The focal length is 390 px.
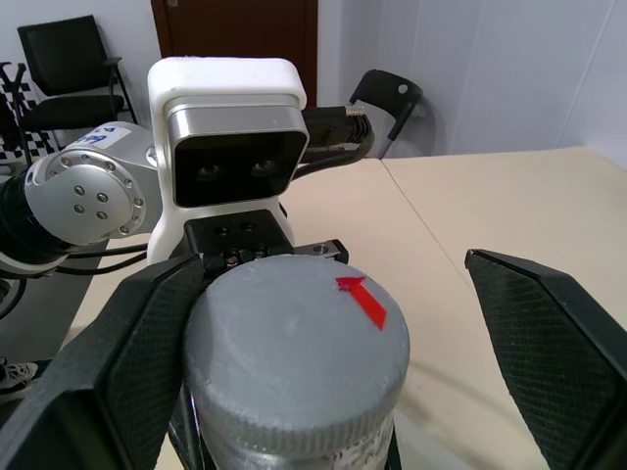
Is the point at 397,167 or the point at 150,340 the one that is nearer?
the point at 150,340

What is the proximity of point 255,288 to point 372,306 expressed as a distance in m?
0.03

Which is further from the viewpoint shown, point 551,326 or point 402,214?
point 402,214

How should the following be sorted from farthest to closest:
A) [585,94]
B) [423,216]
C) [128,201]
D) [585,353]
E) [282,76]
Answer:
[585,94] → [423,216] → [128,201] → [282,76] → [585,353]

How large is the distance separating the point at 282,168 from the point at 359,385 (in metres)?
0.09

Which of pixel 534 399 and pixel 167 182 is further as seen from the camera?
pixel 167 182

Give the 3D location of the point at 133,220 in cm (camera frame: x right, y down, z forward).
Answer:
(-10.3, -0.8, 22.9)

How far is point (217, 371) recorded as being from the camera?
7.2 cm

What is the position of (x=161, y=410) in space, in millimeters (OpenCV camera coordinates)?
(-25, 31, 67)

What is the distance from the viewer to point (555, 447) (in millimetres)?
67

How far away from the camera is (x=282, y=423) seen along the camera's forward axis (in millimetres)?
63

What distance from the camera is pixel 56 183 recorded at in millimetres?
212

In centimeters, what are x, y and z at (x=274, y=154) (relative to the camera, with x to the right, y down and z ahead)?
(-1.0, -2.6, 12.5)

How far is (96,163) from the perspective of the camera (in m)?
0.21

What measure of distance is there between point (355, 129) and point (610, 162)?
76.4 cm

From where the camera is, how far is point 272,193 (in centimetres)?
15.1

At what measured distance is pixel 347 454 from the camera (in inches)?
2.70

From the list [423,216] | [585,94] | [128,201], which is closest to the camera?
[128,201]

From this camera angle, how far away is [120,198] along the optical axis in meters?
0.22

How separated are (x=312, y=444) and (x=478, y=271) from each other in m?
0.06

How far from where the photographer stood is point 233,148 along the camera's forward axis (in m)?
0.12

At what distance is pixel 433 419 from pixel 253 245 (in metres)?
0.24

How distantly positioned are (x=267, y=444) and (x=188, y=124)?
0.08 metres
